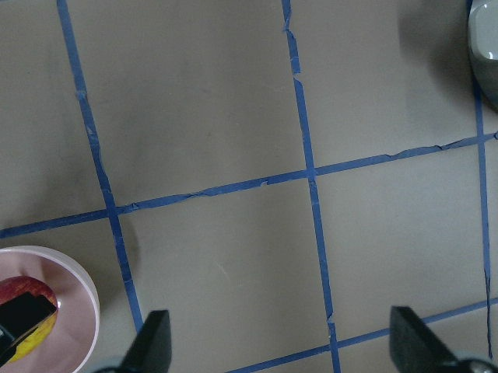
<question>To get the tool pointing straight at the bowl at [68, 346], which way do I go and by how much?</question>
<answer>Left by 21.7 centimeters, down by 14.2 centimeters.</answer>
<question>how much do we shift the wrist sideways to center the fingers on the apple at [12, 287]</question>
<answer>Left by 24.5 centimeters.</answer>
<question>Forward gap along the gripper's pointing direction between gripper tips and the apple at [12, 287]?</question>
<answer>18.6 centimeters.</answer>
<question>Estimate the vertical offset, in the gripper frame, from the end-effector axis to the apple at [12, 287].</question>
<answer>Down by 5.7 centimeters.</answer>
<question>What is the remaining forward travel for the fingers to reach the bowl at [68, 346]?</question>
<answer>22.9 centimeters.</answer>
